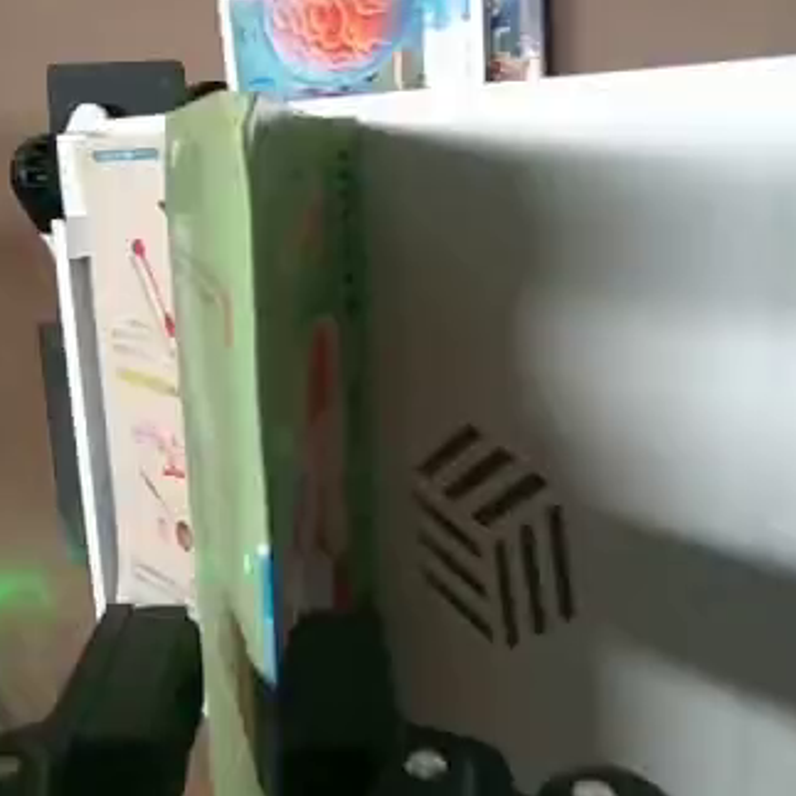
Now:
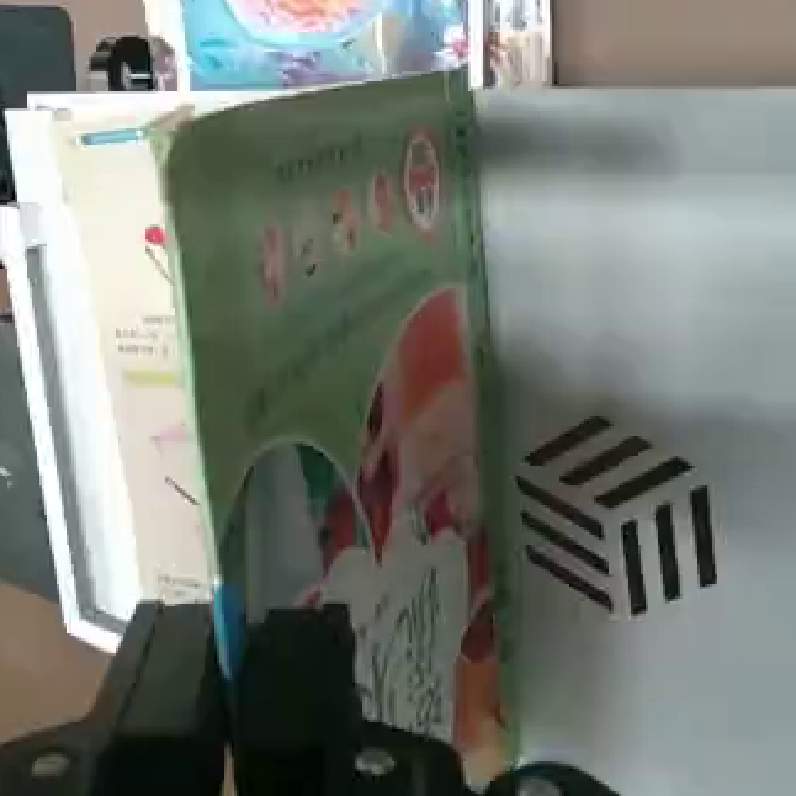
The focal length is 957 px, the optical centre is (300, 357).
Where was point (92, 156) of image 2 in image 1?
[105, 172]
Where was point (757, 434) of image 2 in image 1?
[598, 449]
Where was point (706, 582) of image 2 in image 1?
[565, 614]
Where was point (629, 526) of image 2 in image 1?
[500, 546]
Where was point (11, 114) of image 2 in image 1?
[61, 139]
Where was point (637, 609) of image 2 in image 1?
[511, 640]
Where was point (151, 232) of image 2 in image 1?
[135, 244]
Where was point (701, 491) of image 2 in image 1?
[556, 511]
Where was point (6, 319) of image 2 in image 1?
hidden
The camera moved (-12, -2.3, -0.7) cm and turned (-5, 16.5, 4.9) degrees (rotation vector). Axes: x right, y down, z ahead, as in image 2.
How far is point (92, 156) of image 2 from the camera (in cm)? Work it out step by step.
Same point in image 1: (105, 172)
Lens distortion: small
With the camera's turn undone = (105, 172) rotated by (5, -16.5, -4.9) degrees = (-239, 89)
Shift in x = -239 - 92 = -331 px
Pixels from centre = -239 - 300 = -539 px
Depth = (focal length × move right - pixels from centre × move ahead) / shift = (957 × (-12) - (-539) × (-0.7)) / (-331) = (-11484 - 377.3) / (-331) = -11861.3 / (-331) = 35.8 cm
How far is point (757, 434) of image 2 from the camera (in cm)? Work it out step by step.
Same point in image 1: (598, 449)
Lens distortion: small
With the camera's turn undone = (598, 449) rotated by (5, -16.5, -4.9) degrees = (316, 349)
Shift in x = 316 - 757 = -441 px
Pixels from centre = 316 - 300 = 16 px
Depth = (focal length × move right - pixels from centre × move ahead) / shift = (957 × (-12) - 16 × (-0.7)) / (-441) = (-11484 - (-11.2)) / (-441) = -11472.8 / (-441) = 26.0 cm
